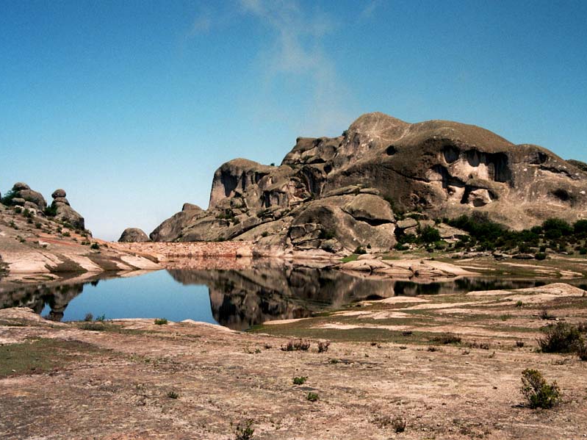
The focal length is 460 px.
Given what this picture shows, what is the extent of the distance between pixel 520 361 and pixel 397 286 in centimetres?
4576

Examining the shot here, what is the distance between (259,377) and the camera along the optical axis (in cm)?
1727

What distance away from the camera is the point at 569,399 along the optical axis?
1384cm

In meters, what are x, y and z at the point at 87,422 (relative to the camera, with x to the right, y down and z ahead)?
(-5.37, 5.28, 12.00)

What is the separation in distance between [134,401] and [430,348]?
48.0ft

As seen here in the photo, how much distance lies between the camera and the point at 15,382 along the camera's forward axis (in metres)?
15.7

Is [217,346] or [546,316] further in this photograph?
[546,316]

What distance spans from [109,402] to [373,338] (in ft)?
57.2

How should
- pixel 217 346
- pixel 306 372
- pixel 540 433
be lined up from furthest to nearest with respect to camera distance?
pixel 217 346, pixel 306 372, pixel 540 433

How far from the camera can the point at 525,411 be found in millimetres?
12935

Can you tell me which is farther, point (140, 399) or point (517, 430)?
point (140, 399)

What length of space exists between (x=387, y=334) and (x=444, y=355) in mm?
7640

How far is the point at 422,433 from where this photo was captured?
1140 cm

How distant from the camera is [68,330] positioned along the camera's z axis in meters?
27.2

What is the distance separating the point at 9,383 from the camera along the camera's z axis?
610 inches

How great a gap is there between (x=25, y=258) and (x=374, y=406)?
71.8 m

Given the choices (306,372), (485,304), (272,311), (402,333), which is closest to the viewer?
(306,372)

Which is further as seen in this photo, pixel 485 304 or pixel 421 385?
pixel 485 304

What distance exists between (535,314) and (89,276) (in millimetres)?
63245

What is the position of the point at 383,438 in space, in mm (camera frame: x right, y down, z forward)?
(2167, 5279, 11154)

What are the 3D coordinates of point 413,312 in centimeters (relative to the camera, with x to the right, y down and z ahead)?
(999, 769, 3829)

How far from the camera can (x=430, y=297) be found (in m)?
48.3

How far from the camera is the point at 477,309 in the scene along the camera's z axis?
37.5 metres
